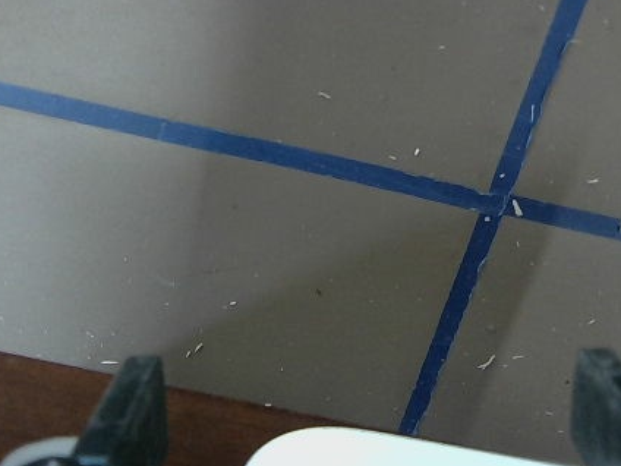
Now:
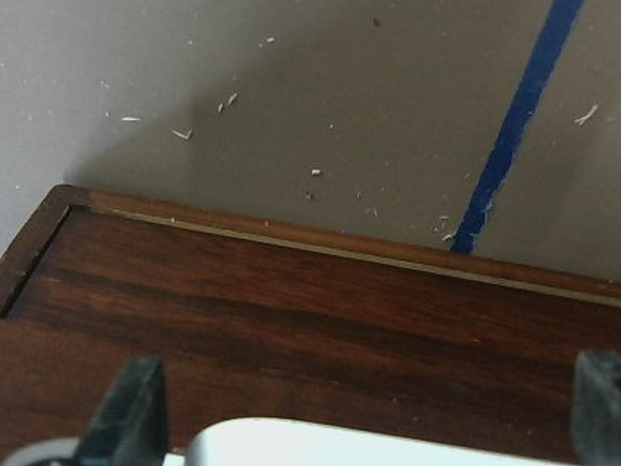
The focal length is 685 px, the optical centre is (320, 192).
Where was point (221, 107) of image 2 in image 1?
[189, 353]
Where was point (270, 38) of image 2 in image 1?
[233, 302]
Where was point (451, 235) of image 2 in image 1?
hidden
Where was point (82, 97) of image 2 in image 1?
[69, 345]
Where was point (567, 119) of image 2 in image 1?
[472, 365]
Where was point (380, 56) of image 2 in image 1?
[321, 317]
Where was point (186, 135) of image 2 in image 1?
hidden
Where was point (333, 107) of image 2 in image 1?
[283, 355]
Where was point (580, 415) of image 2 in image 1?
on the gripper
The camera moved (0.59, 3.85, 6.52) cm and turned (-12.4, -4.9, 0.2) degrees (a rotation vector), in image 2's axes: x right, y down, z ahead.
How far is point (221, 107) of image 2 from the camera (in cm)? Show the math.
Match in image 1: (189, 353)
Lens distortion: small
Without the rotation = (189, 353) rotated by (12.4, 4.9, -0.2) degrees = (252, 201)
Disparity in y = 201 - 107 = 94 px
Pixels from centre = 201 - 192 = 9 px
Depth = (focal length × move down - pixels from centre × move ahead) / disparity = (685 × 3.85 - 9 × 6.52) / 94 = (2637.25 - 58.68) / 94 = 2578.57 / 94 = 27.4 cm
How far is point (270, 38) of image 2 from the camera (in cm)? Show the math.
Match in image 1: (233, 302)
Lens distortion: small
Without the rotation = (233, 302) rotated by (12.4, 4.9, -0.2) degrees = (293, 153)
Disparity in y = 153 - 38 = 115 px
Pixels from centre = 153 - 192 = -39 px
Depth = (focal length × move down - pixels from centre × move ahead) / disparity = (685 × 3.85 - (-39) × 6.52) / 115 = (2637.25 - (-254.28)) / 115 = 2891.53 / 115 = 25.1 cm
